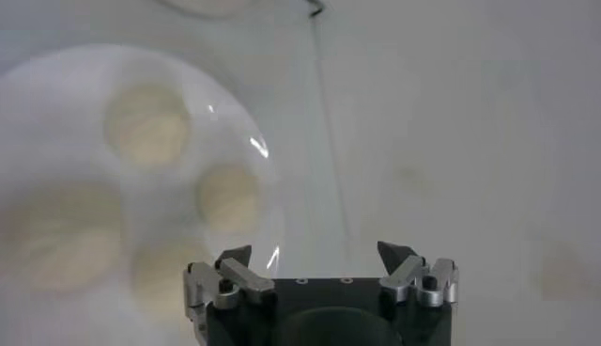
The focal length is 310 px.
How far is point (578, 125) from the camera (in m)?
0.40
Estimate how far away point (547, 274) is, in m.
0.42
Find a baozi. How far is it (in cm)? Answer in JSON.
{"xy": [230, 197], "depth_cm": 38.1}
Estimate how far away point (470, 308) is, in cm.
47.7
